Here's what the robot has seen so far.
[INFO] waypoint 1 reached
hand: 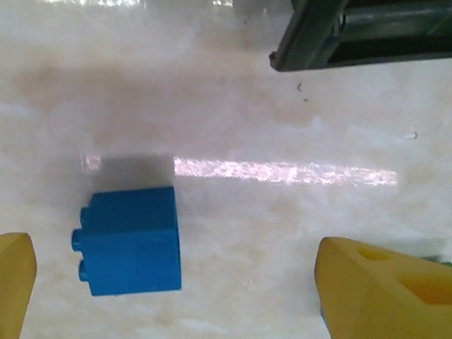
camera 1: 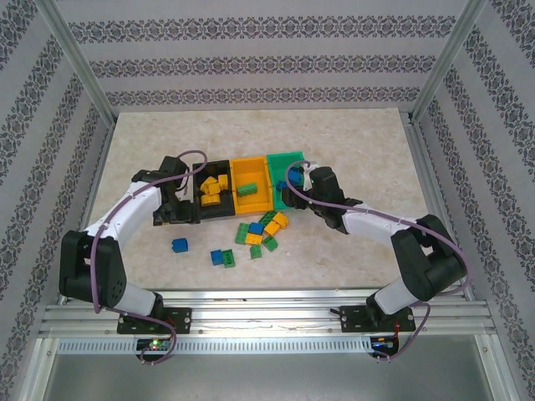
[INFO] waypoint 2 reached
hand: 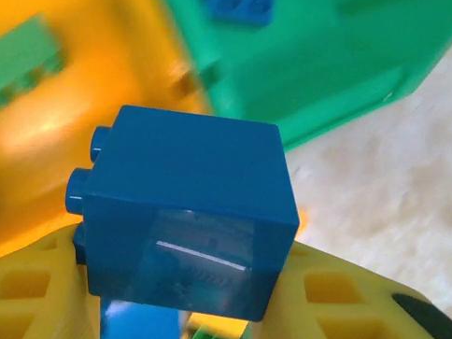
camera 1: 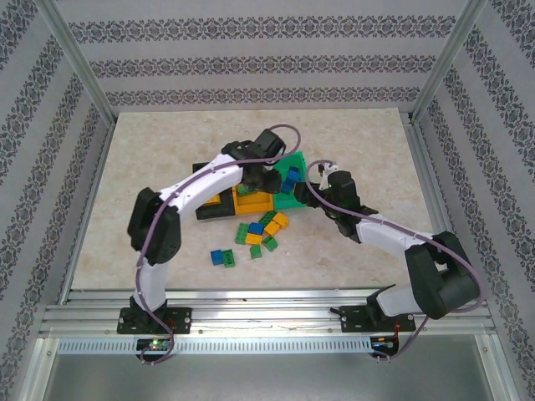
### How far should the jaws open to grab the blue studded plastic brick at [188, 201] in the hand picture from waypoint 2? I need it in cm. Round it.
4

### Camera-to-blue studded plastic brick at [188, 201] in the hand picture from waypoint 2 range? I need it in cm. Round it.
6

